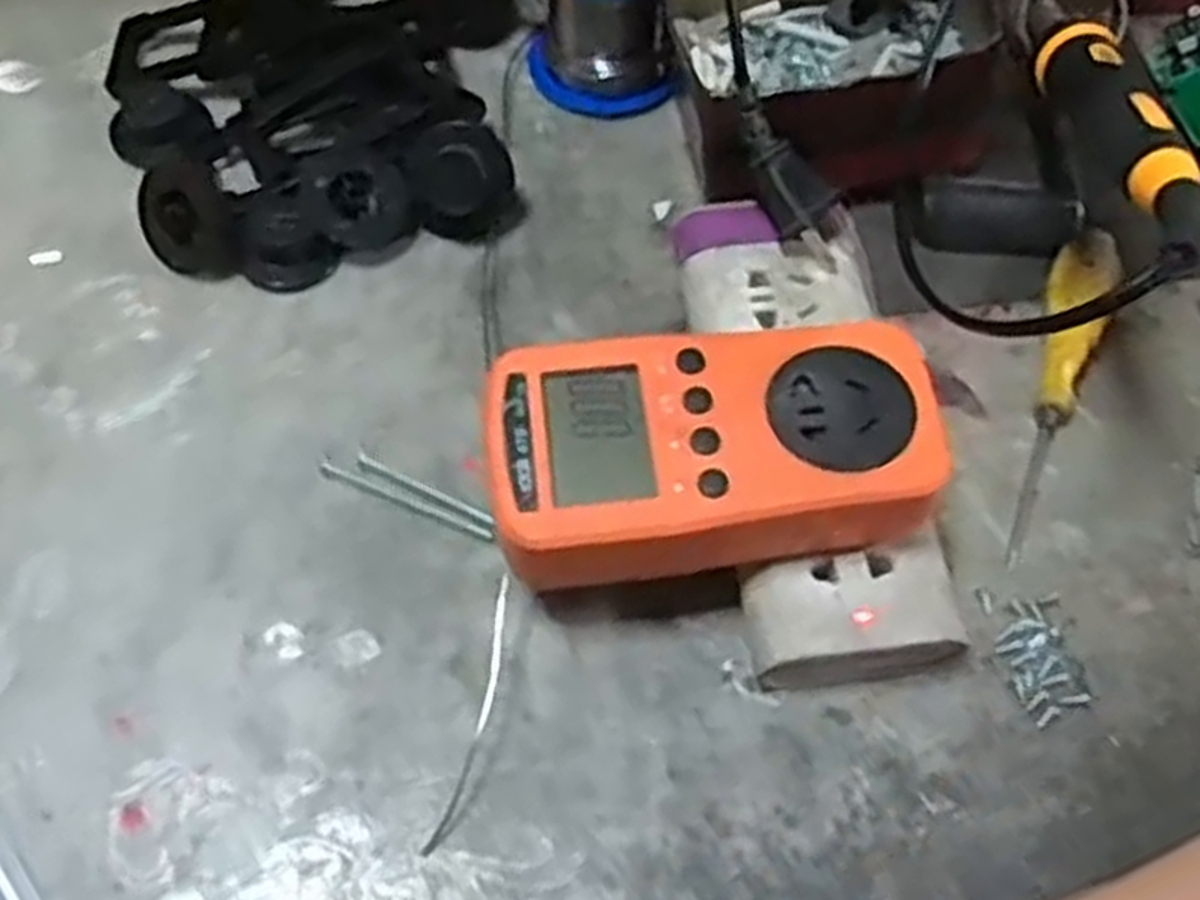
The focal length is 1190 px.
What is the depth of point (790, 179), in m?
0.397
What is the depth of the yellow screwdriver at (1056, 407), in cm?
40.7
